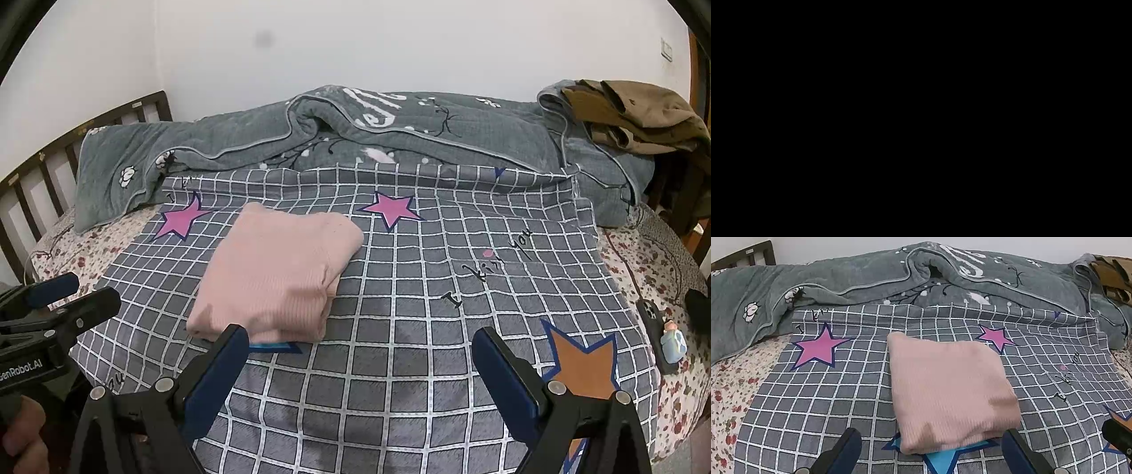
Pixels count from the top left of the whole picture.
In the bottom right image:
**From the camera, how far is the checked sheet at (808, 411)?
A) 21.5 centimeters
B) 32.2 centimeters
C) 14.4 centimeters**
B) 32.2 centimeters

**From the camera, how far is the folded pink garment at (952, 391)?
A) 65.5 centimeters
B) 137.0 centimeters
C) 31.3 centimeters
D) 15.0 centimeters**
C) 31.3 centimeters

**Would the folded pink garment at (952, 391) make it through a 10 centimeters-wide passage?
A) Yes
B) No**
B) No

